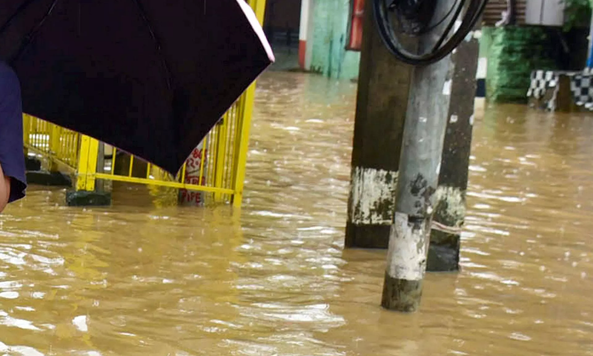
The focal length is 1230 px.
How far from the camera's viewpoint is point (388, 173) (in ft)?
26.1

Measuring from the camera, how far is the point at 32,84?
297cm

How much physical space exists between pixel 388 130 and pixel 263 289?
1.52 m

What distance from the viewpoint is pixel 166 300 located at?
637cm

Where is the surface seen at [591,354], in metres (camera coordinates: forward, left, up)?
(6.02, -1.37, -0.83)

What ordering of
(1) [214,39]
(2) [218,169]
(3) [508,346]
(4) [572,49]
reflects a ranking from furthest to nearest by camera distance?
1. (4) [572,49]
2. (2) [218,169]
3. (3) [508,346]
4. (1) [214,39]

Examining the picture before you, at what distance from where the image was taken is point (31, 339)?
5.49 metres

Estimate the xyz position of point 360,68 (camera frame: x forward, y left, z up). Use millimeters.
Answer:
(7573, -376, 658)

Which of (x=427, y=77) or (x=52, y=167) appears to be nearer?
(x=427, y=77)

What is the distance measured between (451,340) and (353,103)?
1508cm

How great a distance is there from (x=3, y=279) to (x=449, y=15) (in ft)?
8.85

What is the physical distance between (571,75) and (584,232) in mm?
12326

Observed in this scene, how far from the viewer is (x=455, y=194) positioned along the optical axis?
7.67 m

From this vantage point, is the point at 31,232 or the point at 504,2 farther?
the point at 504,2

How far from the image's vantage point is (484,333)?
6.23 metres

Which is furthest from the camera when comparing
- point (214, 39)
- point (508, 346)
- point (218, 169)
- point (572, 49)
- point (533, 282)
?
point (572, 49)

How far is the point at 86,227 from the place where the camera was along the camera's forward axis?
8010mm

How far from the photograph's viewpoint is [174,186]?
340 inches

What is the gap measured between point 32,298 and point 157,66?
3.54 meters

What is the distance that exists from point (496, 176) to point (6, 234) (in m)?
5.82

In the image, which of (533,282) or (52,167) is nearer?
(533,282)

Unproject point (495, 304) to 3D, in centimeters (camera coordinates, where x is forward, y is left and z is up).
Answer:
(684, -106, -68)

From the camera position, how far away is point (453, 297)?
22.6 ft
